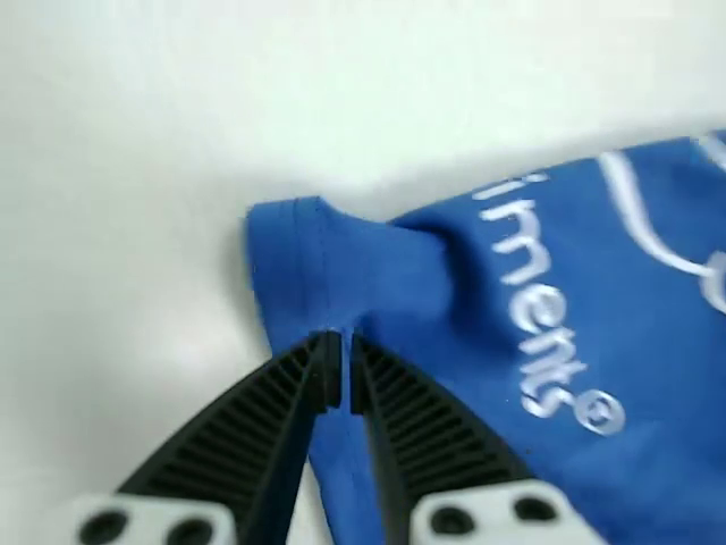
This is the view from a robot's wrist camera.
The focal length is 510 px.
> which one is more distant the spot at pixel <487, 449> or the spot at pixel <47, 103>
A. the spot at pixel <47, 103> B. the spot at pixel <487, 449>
A
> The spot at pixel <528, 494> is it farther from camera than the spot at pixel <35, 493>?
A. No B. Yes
A
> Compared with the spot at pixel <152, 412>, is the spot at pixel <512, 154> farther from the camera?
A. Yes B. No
B
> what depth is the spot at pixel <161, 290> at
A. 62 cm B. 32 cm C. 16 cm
C
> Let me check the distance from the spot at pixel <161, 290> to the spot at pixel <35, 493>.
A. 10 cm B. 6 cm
A
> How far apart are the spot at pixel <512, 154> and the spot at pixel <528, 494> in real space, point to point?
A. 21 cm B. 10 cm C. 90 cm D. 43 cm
B
